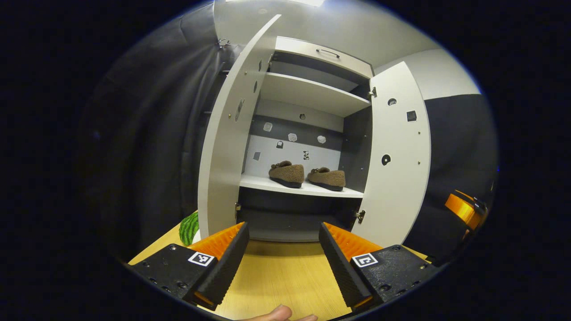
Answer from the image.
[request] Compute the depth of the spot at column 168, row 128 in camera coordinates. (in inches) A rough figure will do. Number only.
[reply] 19
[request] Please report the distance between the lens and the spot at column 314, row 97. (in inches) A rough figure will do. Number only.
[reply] 23
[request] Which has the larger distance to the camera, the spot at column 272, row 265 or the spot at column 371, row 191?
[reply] spot at column 371, row 191
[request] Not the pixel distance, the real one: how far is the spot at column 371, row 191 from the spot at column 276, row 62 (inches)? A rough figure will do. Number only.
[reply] 29
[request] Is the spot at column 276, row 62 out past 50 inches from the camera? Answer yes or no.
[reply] no
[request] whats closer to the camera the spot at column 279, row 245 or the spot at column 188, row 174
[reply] spot at column 279, row 245
